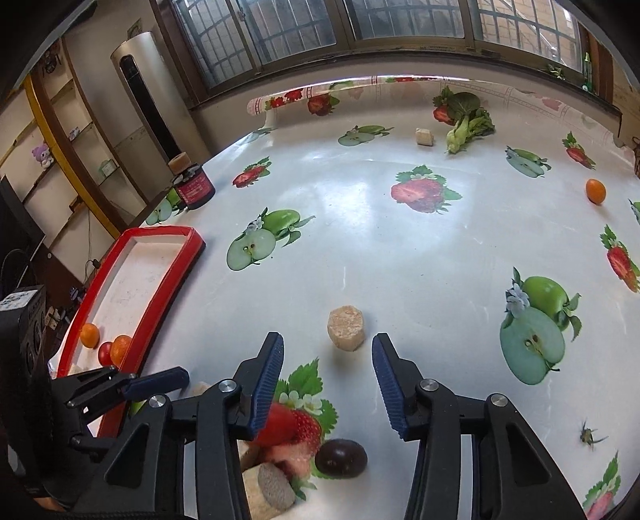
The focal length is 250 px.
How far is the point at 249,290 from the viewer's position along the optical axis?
214mm

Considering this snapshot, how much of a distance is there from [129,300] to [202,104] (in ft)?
6.519

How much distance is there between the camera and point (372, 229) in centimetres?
22.0

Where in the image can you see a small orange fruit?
(596,191)

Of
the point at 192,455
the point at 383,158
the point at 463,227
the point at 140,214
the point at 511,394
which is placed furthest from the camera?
the point at 140,214

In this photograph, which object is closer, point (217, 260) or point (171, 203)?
point (217, 260)

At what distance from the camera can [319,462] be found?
0.105m

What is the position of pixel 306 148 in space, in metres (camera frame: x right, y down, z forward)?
(-0.034, -0.214, 0.376)

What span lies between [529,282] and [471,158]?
0.650ft

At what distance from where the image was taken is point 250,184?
13.58 inches

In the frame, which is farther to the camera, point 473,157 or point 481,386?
point 473,157

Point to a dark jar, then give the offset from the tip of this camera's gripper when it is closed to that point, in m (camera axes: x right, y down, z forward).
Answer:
[194,185], offset (-0.208, -0.177, 0.199)

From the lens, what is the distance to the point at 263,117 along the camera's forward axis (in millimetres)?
1382

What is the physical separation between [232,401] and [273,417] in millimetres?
57

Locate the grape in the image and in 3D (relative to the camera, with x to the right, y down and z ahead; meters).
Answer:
(340, 457), at (0.007, 0.092, 0.100)

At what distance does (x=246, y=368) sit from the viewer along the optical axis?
91mm

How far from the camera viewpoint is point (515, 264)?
160 millimetres

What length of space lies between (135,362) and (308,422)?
18.1cm

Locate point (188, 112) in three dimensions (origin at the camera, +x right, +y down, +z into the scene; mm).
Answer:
(-1075, -1273, 1387)

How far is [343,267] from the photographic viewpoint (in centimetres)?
20.3
